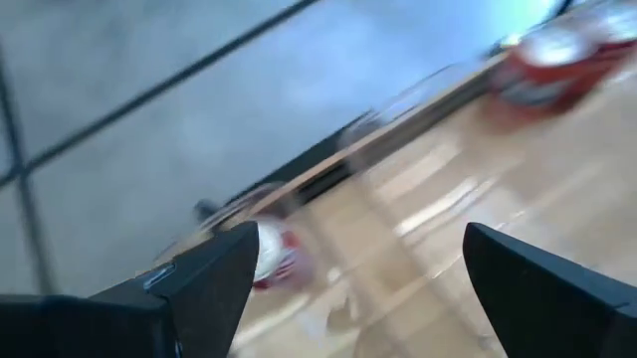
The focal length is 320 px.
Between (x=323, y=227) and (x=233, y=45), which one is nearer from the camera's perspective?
(x=323, y=227)

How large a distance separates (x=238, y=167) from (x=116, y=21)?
1.284 metres

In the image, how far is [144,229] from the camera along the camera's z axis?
4.309ft

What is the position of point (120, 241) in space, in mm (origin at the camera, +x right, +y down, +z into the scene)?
(-820, 241, 1308)

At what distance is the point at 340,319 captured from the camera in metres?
0.356

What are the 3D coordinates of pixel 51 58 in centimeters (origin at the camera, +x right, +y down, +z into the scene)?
(-152.3, -70.0, 179.8)

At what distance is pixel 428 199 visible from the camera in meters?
0.392

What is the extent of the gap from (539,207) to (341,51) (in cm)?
132.0

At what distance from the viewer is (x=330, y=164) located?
40.3 centimetres

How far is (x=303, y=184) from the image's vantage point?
40.2cm

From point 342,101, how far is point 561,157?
1.084 m

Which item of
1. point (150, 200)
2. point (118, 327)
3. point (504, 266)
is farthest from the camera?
point (150, 200)

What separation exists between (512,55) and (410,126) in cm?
13.5

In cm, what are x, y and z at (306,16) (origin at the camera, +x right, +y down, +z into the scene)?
(-7.9, -84.3, 162.9)

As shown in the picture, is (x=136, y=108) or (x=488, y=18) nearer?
(x=488, y=18)

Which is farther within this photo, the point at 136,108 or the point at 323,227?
the point at 136,108

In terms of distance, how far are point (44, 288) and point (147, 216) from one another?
0.487 m

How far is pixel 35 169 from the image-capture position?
4.957ft

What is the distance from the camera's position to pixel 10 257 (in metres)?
1.356

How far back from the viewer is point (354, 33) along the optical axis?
154.3 cm

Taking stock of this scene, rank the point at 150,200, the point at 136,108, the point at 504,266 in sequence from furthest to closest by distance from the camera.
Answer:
the point at 136,108
the point at 150,200
the point at 504,266

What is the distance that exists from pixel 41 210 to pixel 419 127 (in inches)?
67.43

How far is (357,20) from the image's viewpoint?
5.153 feet
